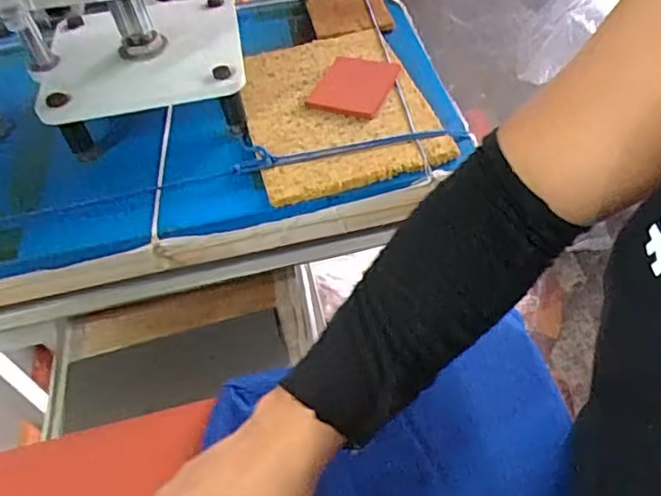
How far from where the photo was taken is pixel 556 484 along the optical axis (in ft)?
1.365

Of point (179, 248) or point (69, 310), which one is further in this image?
point (69, 310)

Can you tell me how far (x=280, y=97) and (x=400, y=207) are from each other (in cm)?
19.1

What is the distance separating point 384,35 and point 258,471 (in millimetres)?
548

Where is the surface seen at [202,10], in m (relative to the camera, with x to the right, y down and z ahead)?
(-0.140, -0.267, 0.670)

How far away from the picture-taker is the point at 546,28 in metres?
1.615

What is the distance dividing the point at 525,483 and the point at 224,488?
0.735 ft

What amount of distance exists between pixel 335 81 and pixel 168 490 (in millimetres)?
442

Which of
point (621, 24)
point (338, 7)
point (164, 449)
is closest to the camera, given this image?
point (621, 24)

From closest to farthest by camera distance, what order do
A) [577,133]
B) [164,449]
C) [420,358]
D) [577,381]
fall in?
[577,133]
[420,358]
[164,449]
[577,381]

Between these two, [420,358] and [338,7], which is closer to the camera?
[420,358]

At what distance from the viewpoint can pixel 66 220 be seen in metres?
0.565

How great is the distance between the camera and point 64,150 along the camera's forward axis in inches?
23.87

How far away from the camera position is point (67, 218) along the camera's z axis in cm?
56.7

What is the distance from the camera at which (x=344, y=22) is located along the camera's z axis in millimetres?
726

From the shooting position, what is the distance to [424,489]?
424 millimetres

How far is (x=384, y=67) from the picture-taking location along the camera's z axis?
25.52 inches

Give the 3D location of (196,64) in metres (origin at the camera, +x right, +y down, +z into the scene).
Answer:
(-0.129, -0.181, 0.589)

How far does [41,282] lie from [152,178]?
134 mm

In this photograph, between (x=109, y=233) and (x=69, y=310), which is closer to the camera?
(x=109, y=233)

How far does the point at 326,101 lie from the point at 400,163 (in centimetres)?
12.4

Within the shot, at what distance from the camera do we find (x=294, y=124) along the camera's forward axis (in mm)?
606

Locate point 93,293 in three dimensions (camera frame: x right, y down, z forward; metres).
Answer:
(-0.224, 0.043, 0.598)
